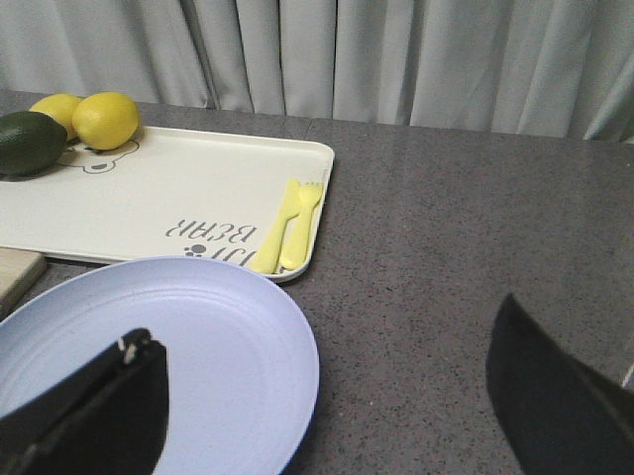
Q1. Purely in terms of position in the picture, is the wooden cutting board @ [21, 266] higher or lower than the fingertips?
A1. higher

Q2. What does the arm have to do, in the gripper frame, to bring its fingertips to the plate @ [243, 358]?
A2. left 2.2 inches / down 5.5 inches / forward 7.7 inches

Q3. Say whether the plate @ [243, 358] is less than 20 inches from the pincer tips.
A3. yes

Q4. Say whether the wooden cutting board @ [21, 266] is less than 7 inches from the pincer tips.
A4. no

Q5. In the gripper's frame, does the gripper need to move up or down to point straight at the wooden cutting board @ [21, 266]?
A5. down

